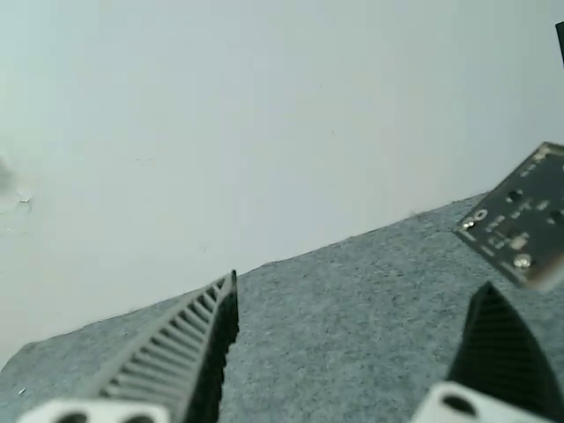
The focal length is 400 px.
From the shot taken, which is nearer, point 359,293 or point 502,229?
point 502,229

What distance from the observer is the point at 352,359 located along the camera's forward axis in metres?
0.305

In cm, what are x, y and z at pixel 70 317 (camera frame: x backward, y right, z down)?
(-53.2, -27.8, 14.0)

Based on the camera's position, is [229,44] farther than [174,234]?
No

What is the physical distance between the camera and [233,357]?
361mm

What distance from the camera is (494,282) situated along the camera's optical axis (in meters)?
0.321

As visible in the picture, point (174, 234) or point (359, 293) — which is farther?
point (174, 234)

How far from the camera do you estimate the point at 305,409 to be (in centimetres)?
28.1

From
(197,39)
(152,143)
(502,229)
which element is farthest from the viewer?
(152,143)

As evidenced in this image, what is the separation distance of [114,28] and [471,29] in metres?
0.362

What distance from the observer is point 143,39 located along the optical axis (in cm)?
41.2

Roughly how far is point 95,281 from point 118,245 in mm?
63

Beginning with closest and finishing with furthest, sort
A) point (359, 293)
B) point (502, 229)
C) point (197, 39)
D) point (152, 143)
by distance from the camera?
point (502, 229) → point (359, 293) → point (197, 39) → point (152, 143)

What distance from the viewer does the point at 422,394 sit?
257 mm

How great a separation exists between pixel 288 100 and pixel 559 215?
353 millimetres

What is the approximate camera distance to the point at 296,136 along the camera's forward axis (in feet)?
1.442

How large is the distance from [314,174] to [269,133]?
68 mm

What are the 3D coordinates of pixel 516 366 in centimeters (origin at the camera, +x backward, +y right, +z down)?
(-8.3, 4.9, 3.2)

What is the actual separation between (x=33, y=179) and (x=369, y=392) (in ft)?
1.415

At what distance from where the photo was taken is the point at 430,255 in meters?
0.387

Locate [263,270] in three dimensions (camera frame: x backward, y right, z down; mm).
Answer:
(-488, -20, 71)

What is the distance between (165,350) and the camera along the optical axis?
8.7 cm

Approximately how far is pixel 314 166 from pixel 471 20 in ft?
0.692
